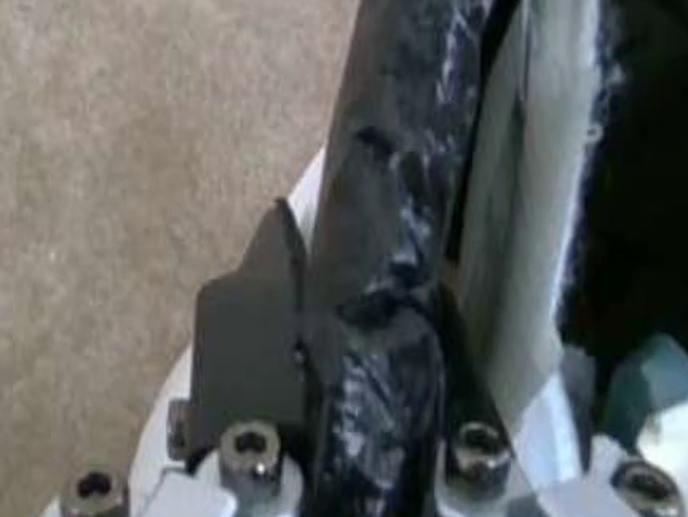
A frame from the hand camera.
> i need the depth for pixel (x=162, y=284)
19.3 inches
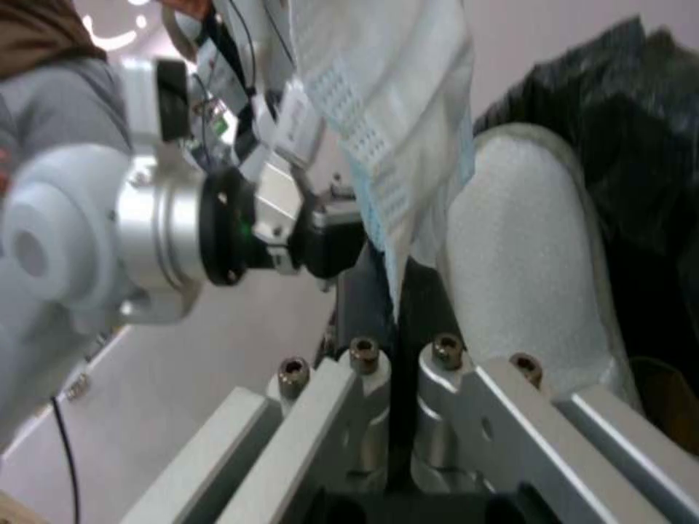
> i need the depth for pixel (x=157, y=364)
24.7 inches
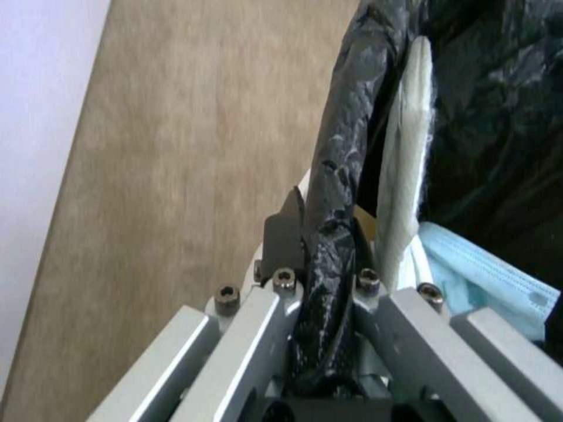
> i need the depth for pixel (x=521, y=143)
6.6 inches
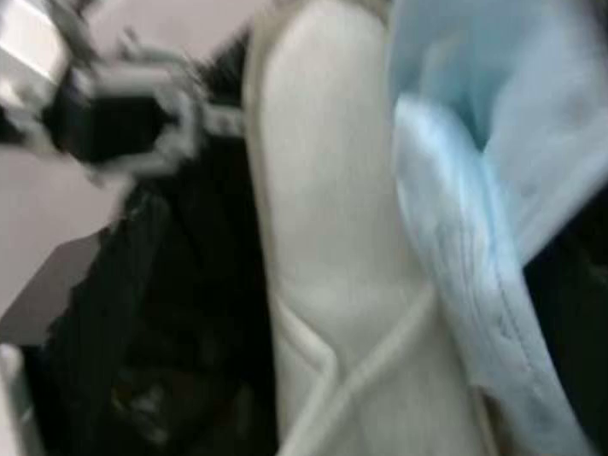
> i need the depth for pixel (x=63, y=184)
21.8 inches
